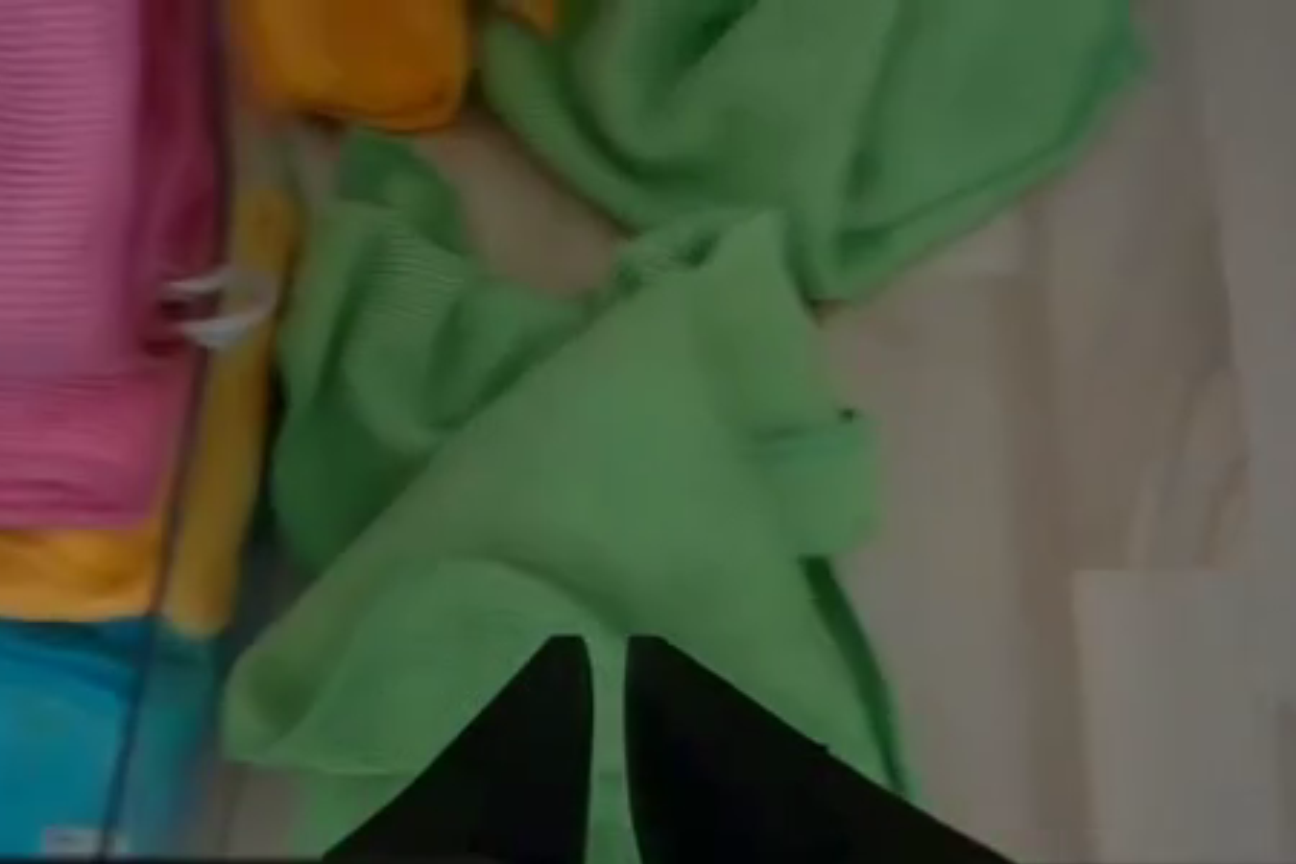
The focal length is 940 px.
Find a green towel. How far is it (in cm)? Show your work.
Pixel: (871, 116)
Opposite edges: (534, 149), (1078, 149)
Size in pixels = 1078 - 534 = 544 px
True size ~ 13.8 cm
Distance from the camera = focal length * true size / size in pixels = 940 * 13.8 / 544 = 23.8 cm
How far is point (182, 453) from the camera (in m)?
0.176
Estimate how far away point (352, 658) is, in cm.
18.1
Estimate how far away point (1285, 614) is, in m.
0.231
